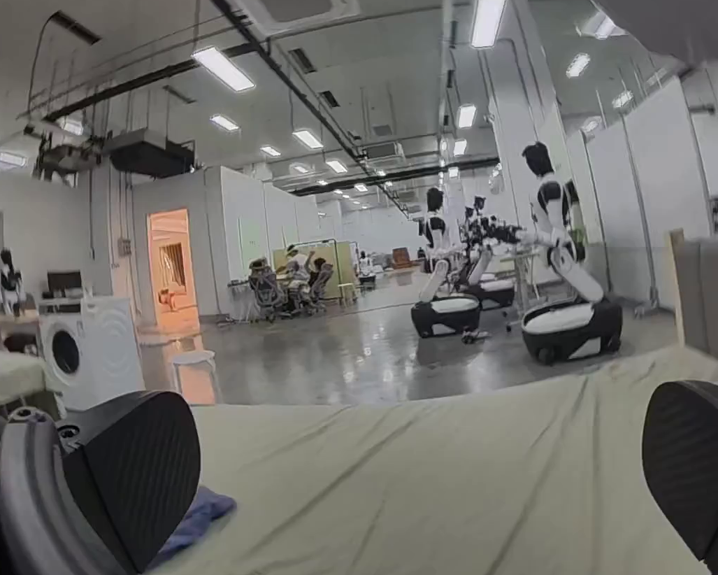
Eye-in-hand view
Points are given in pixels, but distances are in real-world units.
Q: What's the straight distance from the spot at x=363, y=23 over to the spot at x=184, y=206?
A: Straight line: 16.9 feet.
Q: the depth at the spot at x=184, y=206?
A: It's roughly 25.6 feet from the lens.
Q: what is distance of the spot at x=363, y=23 to the camera
A: That's 20.7 feet.
Q: Can you tell me whether the spot at x=321, y=490 or the spot at x=414, y=347 is closer to the camera?
A: The closer one is the spot at x=321, y=490.
Q: distance the spot at x=343, y=374 and the spot at x=414, y=347
A: ~2.9 feet
Q: From the camera, how far is the spot at x=470, y=460?
A: The spot at x=470, y=460 sits about 2.6 feet away.
